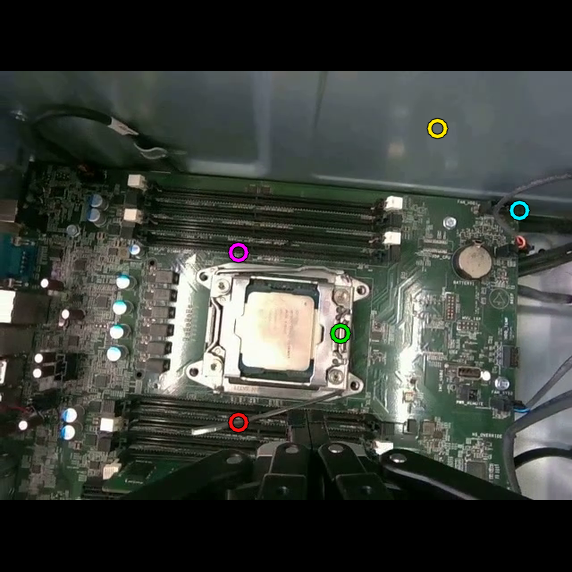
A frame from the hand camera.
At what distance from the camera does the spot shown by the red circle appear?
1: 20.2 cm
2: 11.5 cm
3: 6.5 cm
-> 1
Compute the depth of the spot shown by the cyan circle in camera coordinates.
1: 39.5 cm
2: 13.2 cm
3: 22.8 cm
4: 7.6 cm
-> 3
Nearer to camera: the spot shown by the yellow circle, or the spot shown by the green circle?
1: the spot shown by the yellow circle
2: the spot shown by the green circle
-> 1
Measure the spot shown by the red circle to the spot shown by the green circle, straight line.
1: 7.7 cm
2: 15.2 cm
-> 1
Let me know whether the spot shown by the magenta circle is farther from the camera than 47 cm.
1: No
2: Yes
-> 1
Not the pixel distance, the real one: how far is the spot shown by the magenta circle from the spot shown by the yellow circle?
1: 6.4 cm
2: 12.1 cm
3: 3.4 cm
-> 2
